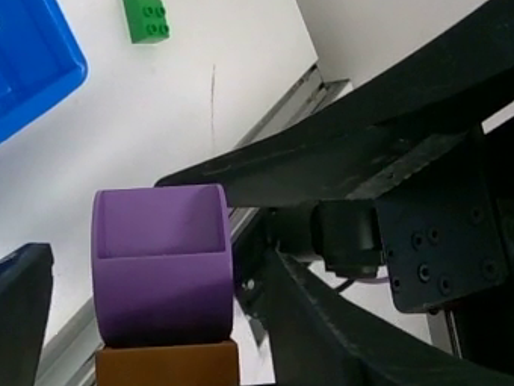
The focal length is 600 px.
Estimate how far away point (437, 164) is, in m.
0.17
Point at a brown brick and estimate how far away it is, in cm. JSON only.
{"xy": [167, 367], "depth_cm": 13.1}
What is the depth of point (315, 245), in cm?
60.1
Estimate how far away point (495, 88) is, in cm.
13.6
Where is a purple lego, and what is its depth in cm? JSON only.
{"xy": [162, 262], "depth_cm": 13.5}
